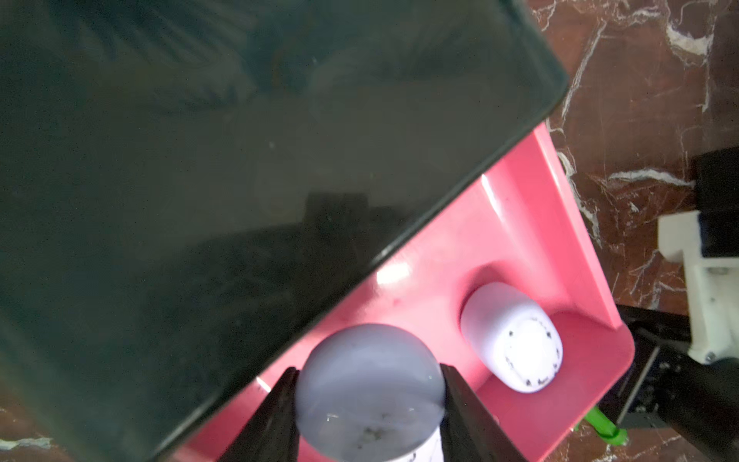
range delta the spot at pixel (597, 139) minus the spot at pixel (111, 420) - 22.6 centimetres.
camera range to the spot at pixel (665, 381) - 16.7 centimetres.
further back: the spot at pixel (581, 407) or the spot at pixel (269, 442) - The spot at pixel (581, 407).
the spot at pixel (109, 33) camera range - 6.3 centimetres.
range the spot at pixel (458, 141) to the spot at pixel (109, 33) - 9.5 centimetres.
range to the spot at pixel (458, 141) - 8.0 centimetres.
